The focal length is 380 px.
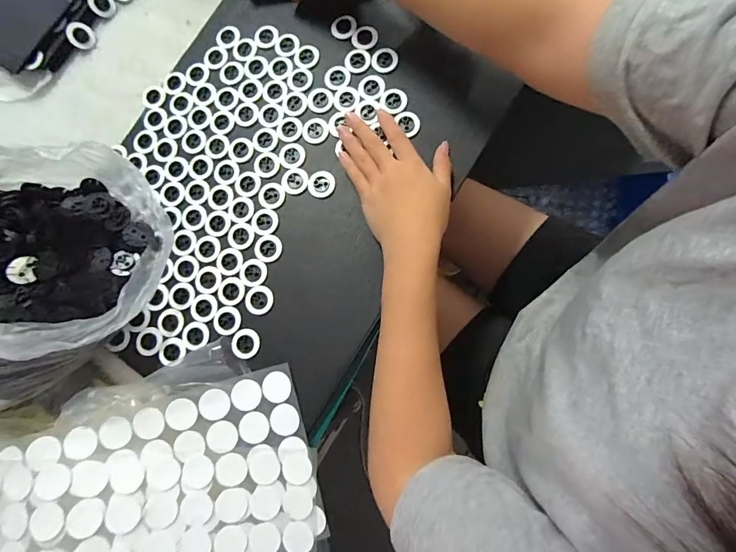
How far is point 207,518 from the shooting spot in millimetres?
342

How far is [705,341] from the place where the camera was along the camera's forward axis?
235 mm

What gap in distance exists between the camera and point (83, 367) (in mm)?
373

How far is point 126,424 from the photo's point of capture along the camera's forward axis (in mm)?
349

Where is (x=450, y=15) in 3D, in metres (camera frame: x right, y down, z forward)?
(0.070, -0.221, 0.324)

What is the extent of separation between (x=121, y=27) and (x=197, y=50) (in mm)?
117

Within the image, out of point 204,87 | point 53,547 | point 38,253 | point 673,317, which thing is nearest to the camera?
point 673,317

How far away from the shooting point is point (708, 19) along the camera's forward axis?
215mm

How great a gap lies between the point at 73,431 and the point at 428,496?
31.6 centimetres

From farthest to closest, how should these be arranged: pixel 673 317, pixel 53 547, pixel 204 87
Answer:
1. pixel 204 87
2. pixel 53 547
3. pixel 673 317

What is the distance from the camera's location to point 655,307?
0.263 m

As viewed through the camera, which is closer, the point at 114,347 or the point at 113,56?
the point at 114,347

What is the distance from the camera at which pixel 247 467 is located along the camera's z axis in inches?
13.94

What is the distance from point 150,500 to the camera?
0.338 m

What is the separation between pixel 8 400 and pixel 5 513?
9.3 cm

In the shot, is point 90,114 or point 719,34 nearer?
point 719,34

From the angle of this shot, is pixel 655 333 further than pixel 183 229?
No

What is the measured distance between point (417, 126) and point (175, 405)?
14.21 inches

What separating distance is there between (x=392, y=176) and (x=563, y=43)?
163 mm

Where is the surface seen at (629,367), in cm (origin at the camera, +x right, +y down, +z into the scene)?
(17.9, 6.3, 26.1)

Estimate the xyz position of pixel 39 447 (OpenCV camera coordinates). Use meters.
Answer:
(-0.289, 0.150, 0.335)

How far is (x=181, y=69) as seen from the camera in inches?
17.51

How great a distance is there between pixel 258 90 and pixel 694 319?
0.443 metres
